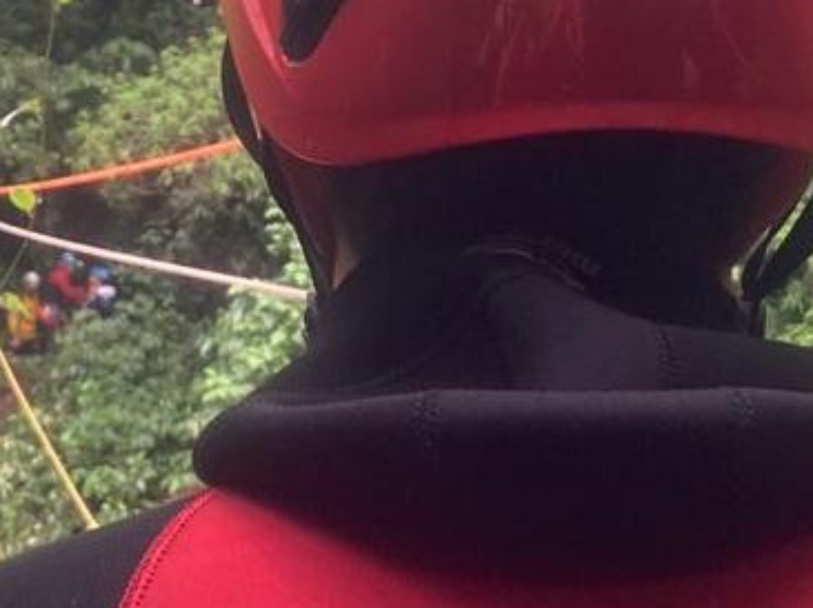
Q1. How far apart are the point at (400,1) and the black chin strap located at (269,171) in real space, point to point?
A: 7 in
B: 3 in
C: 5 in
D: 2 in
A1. C

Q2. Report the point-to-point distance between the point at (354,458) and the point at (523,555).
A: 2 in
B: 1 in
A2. A

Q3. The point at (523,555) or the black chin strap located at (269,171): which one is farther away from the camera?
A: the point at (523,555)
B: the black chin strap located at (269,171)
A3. B

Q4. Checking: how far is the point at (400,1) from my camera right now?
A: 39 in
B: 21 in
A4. A

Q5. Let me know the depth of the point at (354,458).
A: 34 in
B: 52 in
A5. A

